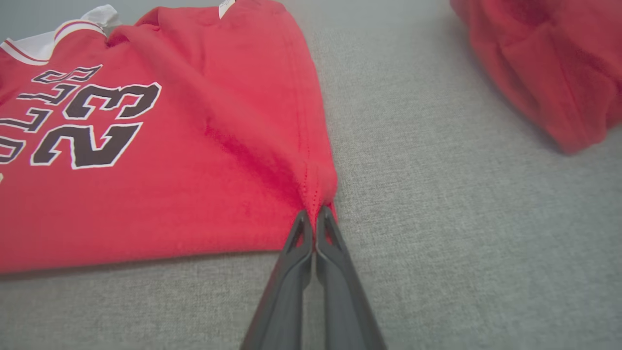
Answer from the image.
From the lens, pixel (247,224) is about 11.6 centimetres away.
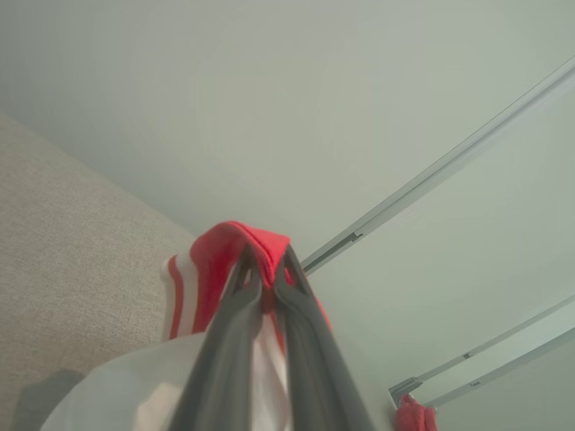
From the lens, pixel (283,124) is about 61.2 centimetres away.
